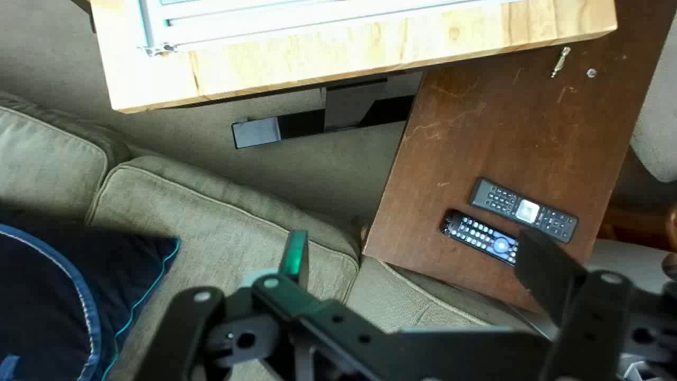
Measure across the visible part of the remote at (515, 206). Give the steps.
Physical size ≈ 18.8 cm
Edges: (474, 189), (573, 231)
Size in the image = √((573 − 474)² + (231 − 189)²) = 108 px
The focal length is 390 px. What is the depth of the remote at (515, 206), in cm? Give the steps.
Depth = focal length × physical size / size in the image = 390 × 18.8 / 108 = 67.9 cm
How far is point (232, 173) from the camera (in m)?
1.169
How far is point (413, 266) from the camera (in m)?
0.690
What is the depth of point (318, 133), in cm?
112.8
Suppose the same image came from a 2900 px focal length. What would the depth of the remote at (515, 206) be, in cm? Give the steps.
Depth = focal length × physical size / size in the image = 2900 × 18.8 / 108 = 504.8 cm
